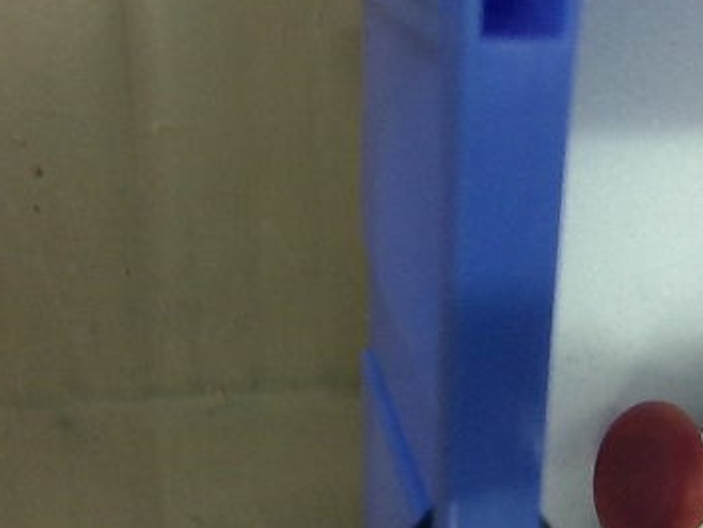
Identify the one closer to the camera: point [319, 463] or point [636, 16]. point [636, 16]
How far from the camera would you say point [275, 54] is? approximately 11.3 in
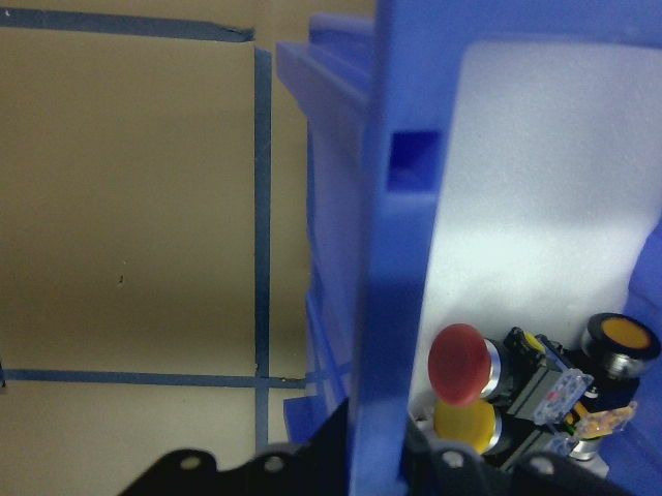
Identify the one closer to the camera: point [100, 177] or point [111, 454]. point [100, 177]
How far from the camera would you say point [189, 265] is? approximately 12.8 in
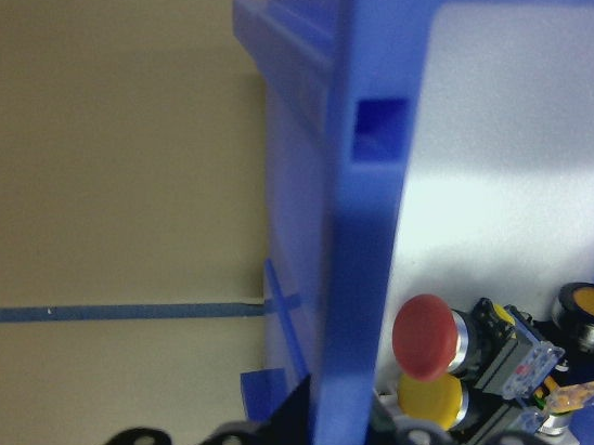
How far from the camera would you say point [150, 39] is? approximately 9.5 in
